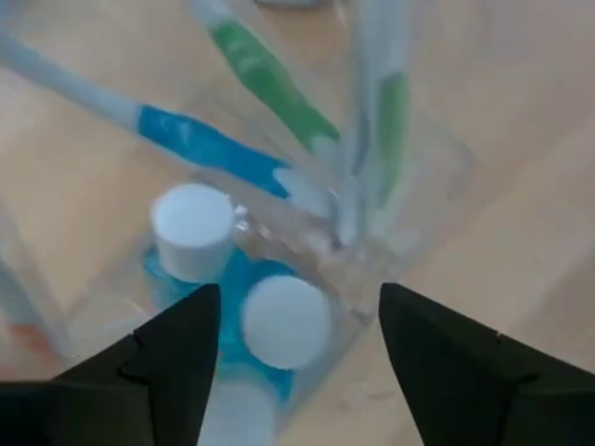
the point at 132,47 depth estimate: 20 cm
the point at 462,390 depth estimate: 7 cm
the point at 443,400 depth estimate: 8 cm
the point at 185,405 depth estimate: 7 cm
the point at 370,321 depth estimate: 19 cm
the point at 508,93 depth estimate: 20 cm
